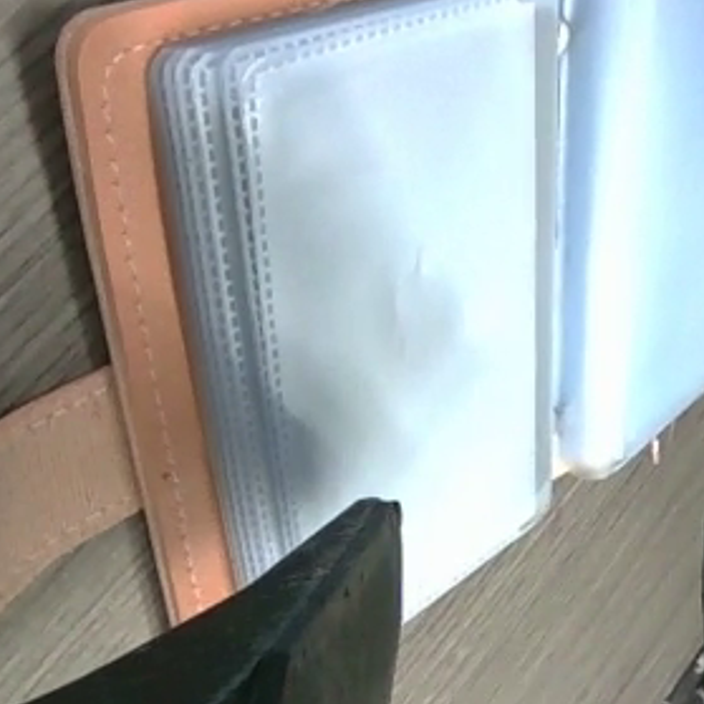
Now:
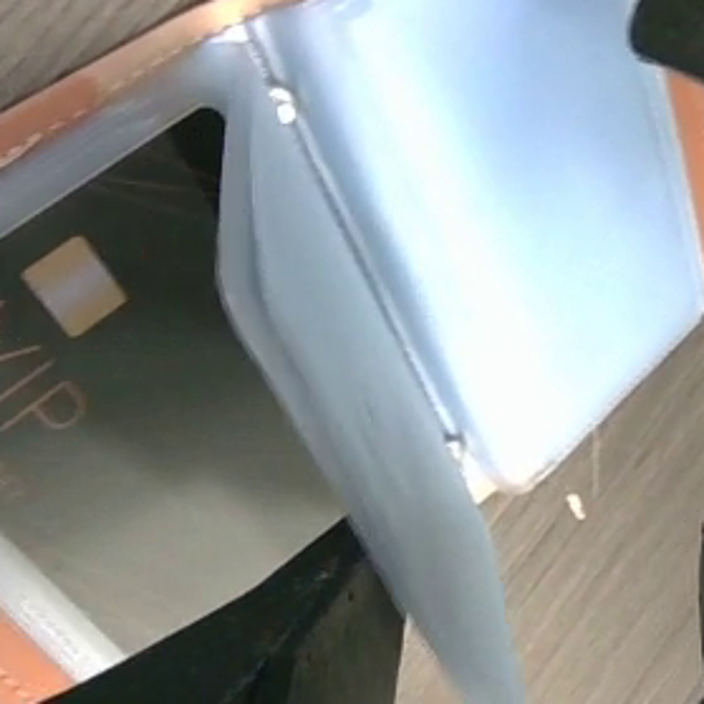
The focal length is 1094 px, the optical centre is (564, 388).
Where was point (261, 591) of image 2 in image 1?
on the gripper
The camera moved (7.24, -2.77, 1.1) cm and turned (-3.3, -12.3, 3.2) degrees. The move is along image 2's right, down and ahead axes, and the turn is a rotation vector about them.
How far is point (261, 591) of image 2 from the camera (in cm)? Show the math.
Same point in image 1: it moves with the camera, so can't triangulate
Depth by eye ≈ 10.9 cm
